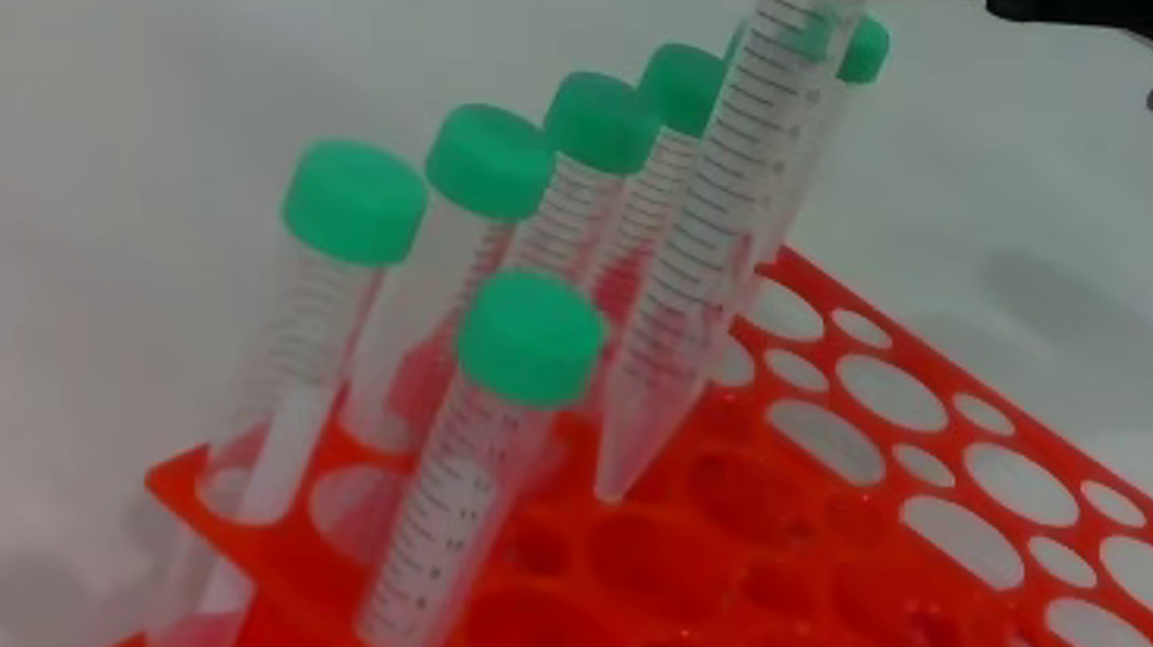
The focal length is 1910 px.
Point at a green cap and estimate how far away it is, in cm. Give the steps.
Position in the image: (356, 199)
Endpoints: (294, 173), (415, 233)
Apparent span = sqrt((415 - 294)**2 + (233 - 173)**2) = 135 px
Real span ~ 2.1 cm
Depth = focal length * real span / apparent span = 1910 * 2.1 / 135 = 29.7 cm
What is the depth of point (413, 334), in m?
0.342
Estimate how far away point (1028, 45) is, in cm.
90.0
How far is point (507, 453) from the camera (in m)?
0.294
